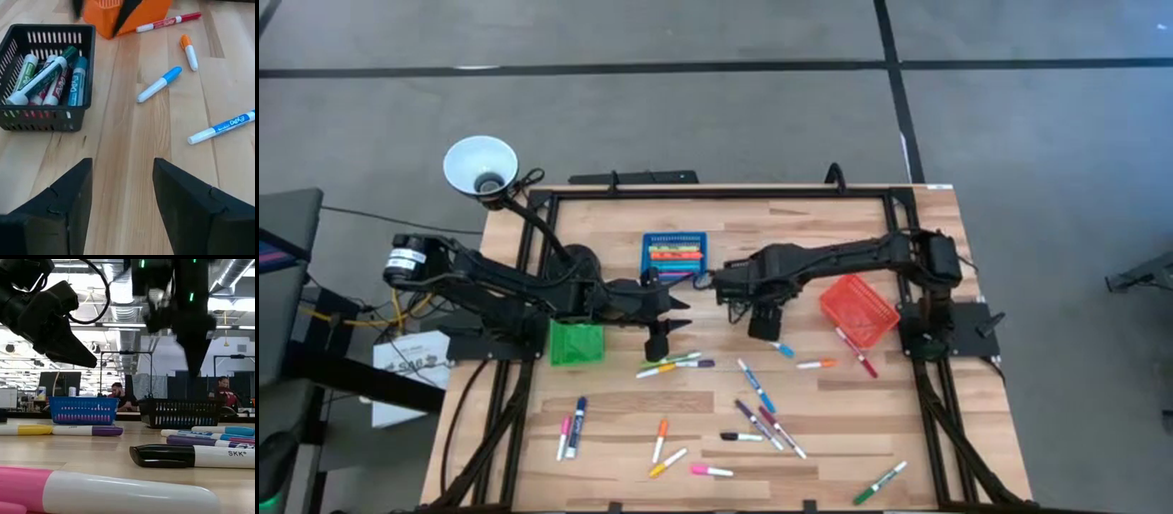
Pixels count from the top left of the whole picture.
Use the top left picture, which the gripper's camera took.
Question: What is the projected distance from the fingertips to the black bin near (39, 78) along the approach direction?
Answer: approximately 6.5 in

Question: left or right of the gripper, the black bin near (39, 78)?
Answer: left

